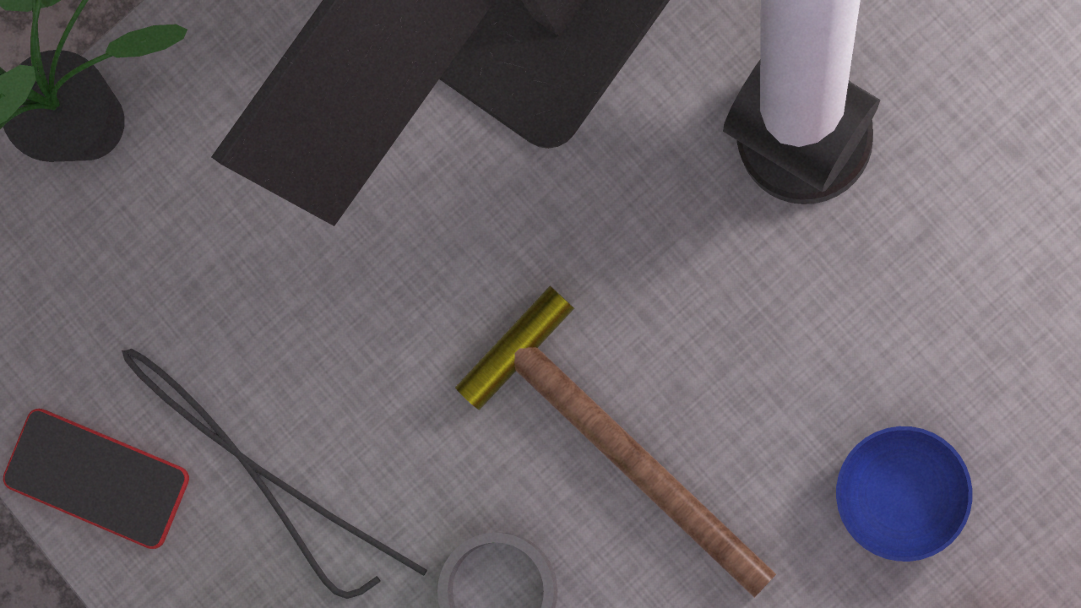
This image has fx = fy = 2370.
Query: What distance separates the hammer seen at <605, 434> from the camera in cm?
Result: about 184 cm
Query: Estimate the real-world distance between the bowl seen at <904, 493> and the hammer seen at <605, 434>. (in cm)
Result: about 23 cm
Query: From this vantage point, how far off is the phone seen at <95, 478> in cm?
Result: about 191 cm
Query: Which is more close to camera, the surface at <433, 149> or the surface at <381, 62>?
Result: the surface at <381, 62>
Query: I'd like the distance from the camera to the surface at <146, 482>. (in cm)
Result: about 191 cm
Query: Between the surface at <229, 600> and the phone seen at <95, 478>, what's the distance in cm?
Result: about 15 cm
